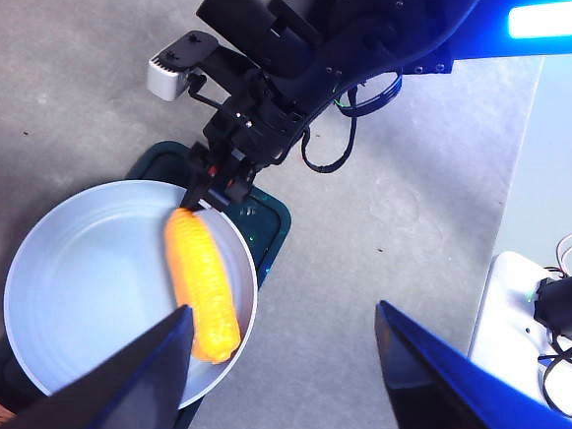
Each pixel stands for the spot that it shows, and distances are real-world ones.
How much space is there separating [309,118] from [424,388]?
0.793ft

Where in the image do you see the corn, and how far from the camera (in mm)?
[202,282], 382 mm

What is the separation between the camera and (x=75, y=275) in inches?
15.67

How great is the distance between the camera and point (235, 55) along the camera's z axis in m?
0.32

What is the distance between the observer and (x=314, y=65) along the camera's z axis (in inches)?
10.73

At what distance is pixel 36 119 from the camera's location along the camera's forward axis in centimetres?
44.3

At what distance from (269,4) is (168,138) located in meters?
0.25

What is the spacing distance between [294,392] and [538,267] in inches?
13.25

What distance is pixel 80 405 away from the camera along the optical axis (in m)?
0.08

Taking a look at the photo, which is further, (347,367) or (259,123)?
(347,367)

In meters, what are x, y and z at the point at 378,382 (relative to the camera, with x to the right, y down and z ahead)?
(0.090, 0.164, 0.439)

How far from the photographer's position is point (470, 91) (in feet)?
2.04

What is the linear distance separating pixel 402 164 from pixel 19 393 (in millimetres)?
448

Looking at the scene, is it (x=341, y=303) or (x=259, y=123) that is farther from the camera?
(x=341, y=303)

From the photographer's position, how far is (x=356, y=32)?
0.24m

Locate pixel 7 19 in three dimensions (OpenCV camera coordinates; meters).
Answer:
(-0.296, -0.208, 0.472)

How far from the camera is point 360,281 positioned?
0.47 m

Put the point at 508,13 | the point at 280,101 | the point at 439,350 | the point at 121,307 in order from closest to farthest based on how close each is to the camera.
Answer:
the point at 439,350, the point at 508,13, the point at 280,101, the point at 121,307

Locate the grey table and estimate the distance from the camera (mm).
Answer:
(63,70), 469 mm
